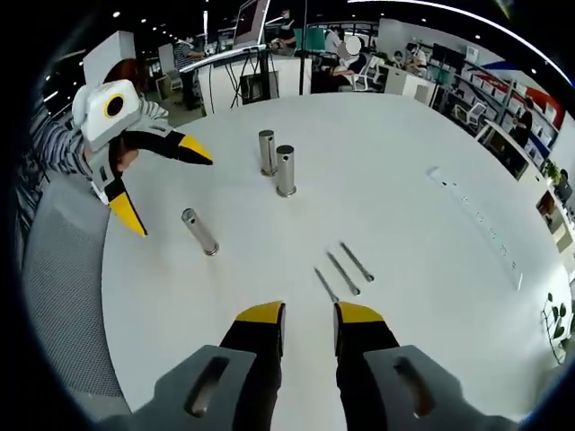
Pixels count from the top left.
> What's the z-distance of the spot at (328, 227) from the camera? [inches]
8.3 in.
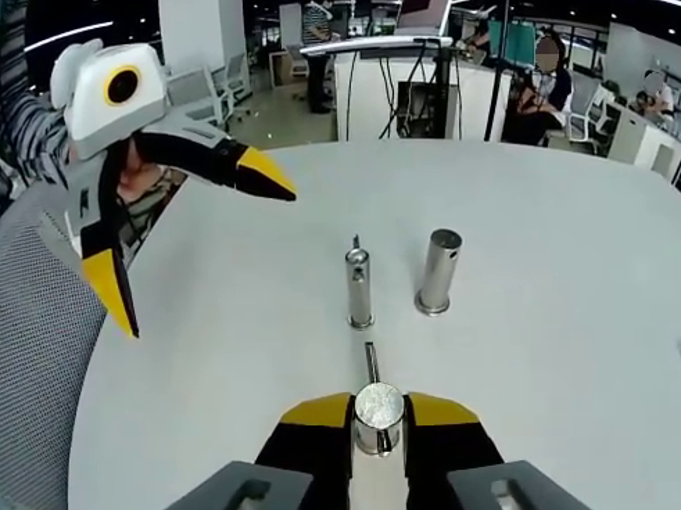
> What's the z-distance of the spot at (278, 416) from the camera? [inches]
6.2 in.
